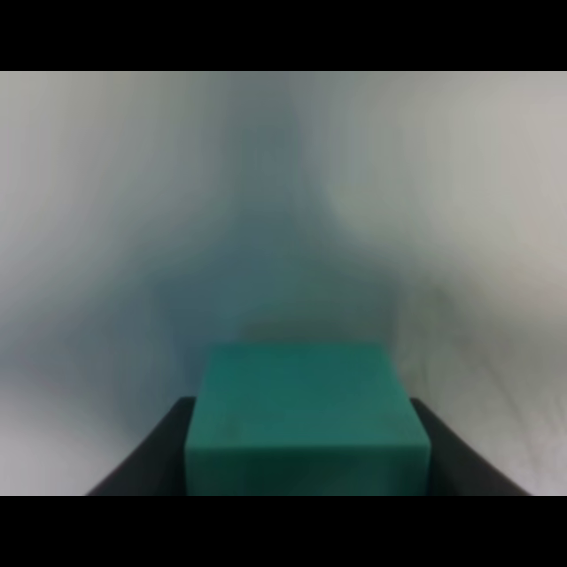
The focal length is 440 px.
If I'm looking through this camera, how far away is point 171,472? Approx. 3.1 inches
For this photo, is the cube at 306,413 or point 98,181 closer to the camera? The cube at 306,413
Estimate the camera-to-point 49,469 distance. Approx. 5.3 inches
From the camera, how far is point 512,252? Approx. 4.4 inches
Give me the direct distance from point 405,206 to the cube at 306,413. Approx. 2.2 inches
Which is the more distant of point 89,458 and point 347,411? Point 89,458
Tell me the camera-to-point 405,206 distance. Approx. 4.3 inches
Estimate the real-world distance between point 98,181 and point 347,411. Approx. 3.2 inches
